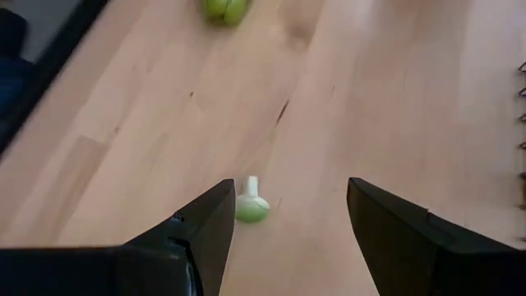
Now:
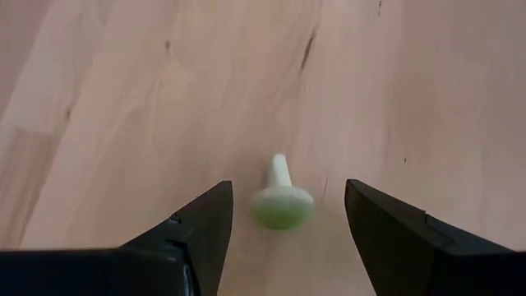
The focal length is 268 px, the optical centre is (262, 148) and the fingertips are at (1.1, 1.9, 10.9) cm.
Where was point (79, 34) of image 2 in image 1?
[132, 78]
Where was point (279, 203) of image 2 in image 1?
[248, 206]
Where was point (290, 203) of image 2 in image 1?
[256, 207]
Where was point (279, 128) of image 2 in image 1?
[256, 160]
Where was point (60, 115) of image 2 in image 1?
[111, 130]
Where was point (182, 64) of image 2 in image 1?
[199, 109]
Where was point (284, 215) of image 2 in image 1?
[251, 214]
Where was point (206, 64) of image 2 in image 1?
[215, 111]
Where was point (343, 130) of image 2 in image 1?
[298, 166]
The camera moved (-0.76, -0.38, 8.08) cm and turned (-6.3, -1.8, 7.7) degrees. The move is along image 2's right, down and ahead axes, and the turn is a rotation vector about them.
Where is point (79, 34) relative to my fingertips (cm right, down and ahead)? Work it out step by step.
Same point in image 1: (132, 78)
Lens distortion: small
With the camera's turn undone = (132, 78) rotated by (6.3, 1.8, -7.7) degrees = (128, 65)
Disparity in x = 128 - 79 = 49 px
Pixels from centre = 128 - 262 = -134 px
Depth = (focal length * move right - pixels from centre * move ahead) / disparity = (268 * (-0.76) - (-134) * 8.08) / 49 = (-203.68 - (-1082.72)) / 49 = 879.04 / 49 = 17.9 cm
Right of the camera ≈ -12.4 cm
Down from the camera ≈ -7.7 cm
Offset = (right, down, depth) - fingertips = (-12.4, -7.7, 17.9) - (1.1, 1.9, 10.9) = (-13.5, -9.6, 7.0) cm
Between the fingers? no
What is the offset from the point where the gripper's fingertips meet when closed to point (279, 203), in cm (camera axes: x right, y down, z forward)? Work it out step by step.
Same point in image 1: (248, 206)
Lens distortion: small
With the camera's turn undone = (248, 206) rotated by (6.3, 1.8, -7.7) degrees = (262, 177)
Disparity in y = 177 - 203 = -26 px
Pixels from centre = 177 - 148 = 29 px
Depth = (focal length * move down - pixels from centre * move ahead) / disparity = (268 * (-0.38) - 29 * 8.08) / (-26) = (-101.84 - 234.32) / (-26) = -336.16 / (-26) = 12.9 cm
Right of the camera = (x - centre x) * depth / focal length = (279 - 262) * 12.9 / 268 = 0.8 cm
Down from the camera = (y - centre y) * depth / focal length = (203 - 148) * 12.9 / 268 = 2.6 cm
Offset = (right, down, depth) - fingertips = (0.8, 2.6, 12.9) - (1.1, 1.9, 10.9) = (-0.3, 0.7, 2.0) cm
Between the fingers? no
